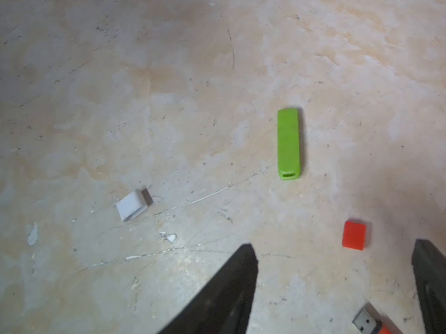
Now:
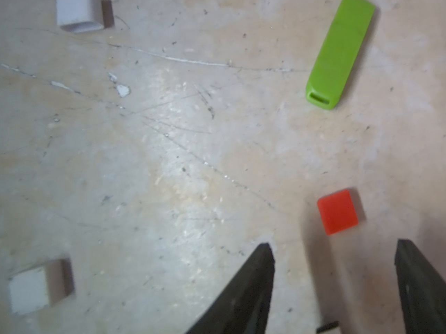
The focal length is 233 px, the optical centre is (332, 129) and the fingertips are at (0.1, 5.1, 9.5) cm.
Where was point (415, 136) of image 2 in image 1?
[354, 164]
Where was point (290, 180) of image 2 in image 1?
[294, 233]
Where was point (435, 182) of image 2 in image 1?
[379, 183]
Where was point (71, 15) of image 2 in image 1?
[128, 210]
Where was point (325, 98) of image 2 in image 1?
[292, 172]
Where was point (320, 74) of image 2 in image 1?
[283, 161]
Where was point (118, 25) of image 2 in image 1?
[155, 200]
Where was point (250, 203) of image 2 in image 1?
[275, 263]
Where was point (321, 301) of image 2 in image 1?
[347, 301]
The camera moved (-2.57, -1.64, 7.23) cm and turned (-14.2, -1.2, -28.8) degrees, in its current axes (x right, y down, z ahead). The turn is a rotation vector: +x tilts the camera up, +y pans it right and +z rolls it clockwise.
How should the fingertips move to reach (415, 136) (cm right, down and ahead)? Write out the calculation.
In image 1: (354, 164)
Lens distortion: small
Corrected for the turn = (354, 164) rotated by (14.2, 1.2, 28.8) degrees = (353, 116)
Disparity in x = 353 − 415 = -62 px
Pixels from centre = 353 − 332 = 21 px
Depth = (focal length × move right − pixels from centre × move ahead) / disparity = (233 × (-2.57) − 21 × 7.23) / (-62) = (-598.81 − 151.83) / (-62) = -750.64 / (-62) = 12.1 cm
Right of the camera = (x − centre x) × depth / focal length = (415 − 332) × 12.1 / 233 = 4.3 cm
Down from the camera = (y − centre y) × depth / focal length = (136 − 129) × 12.1 / 233 = 0.4 cm
Offset = (right, down, depth) − fingertips = (4.3, 0.4, 12.1) − (0.1, 5.1, 9.5) = (4.2, -4.7, 2.6) cm
Would the fingertips close on that exact spot? no
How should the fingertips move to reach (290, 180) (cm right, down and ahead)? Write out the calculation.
In image 1: (294, 233)
Lens distortion: small, but non-square pixels can throw off triangulation
Depth by eye ≈ 12.3 cm
Right of the camera ≈ -2.2 cm
Down from the camera ≈ 2.5 cm
Offset = (right, down, depth) − fingertips = (-2.2, 2.5, 12.3) − (0.1, 5.1, 9.5) = (-2.3, -2.6, 2.8) cm
Would the fingertips close on that exact spot? no
